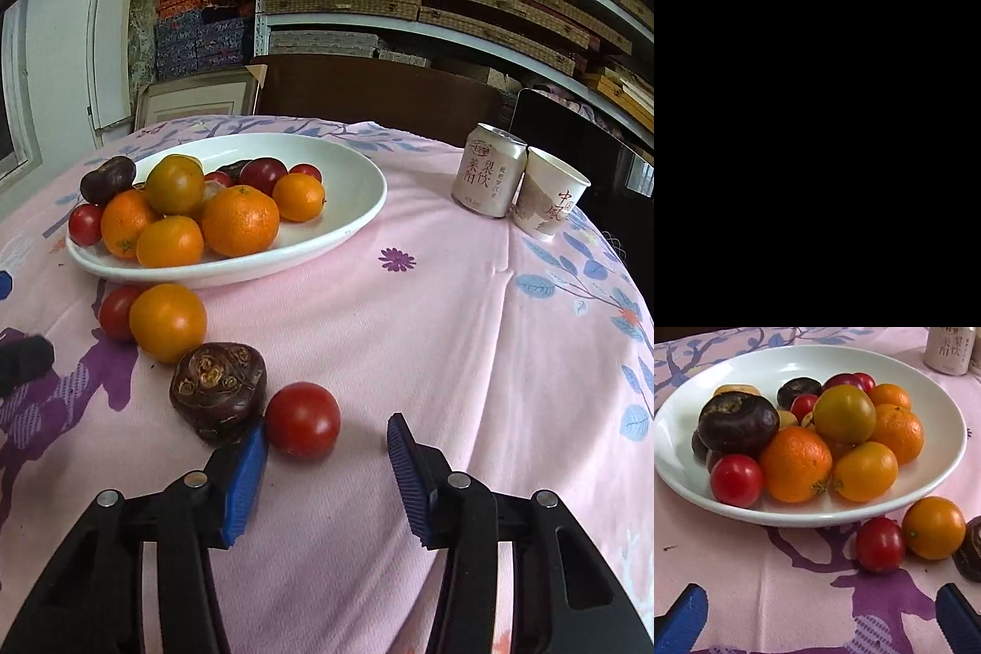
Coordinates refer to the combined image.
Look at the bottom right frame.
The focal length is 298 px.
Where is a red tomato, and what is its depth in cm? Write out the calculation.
Location: (880, 545)
Edge pixels: (855, 548), (905, 542)
Size in the image = √((905 − 855)² + (548 − 542)²) = 50 px
Real size ≈ 2.7 cm
Depth = focal length × real size ÷ size in the image = 298 × 2.7 ÷ 50 = 16.1 cm
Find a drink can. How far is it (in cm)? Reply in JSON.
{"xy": [949, 340], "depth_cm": 31.4}
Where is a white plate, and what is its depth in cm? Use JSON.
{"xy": [679, 458], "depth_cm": 20.6}
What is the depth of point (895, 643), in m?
0.140
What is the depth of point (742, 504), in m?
0.153
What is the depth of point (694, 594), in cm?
10.2
